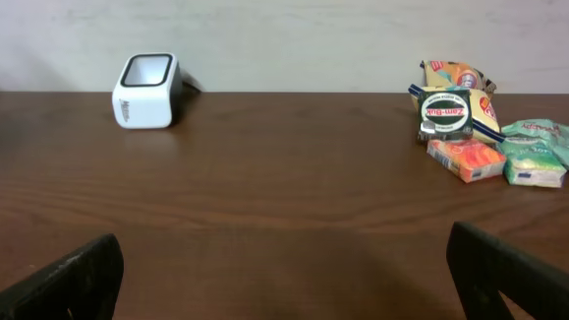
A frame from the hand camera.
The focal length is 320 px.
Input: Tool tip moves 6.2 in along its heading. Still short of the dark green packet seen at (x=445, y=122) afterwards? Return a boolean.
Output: true
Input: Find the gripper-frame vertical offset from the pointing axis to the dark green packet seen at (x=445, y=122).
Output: down 3.0 in
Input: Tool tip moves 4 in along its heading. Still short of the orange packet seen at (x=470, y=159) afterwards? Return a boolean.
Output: true
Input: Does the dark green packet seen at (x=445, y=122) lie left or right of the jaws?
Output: right
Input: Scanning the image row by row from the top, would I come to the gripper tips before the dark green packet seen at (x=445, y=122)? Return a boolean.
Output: false
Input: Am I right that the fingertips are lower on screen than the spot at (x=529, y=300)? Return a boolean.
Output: false
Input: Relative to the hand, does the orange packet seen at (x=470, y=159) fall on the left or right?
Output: right
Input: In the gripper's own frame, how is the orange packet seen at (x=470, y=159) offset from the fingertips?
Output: right 8.9 in, down 4.1 in, forward 10.3 in
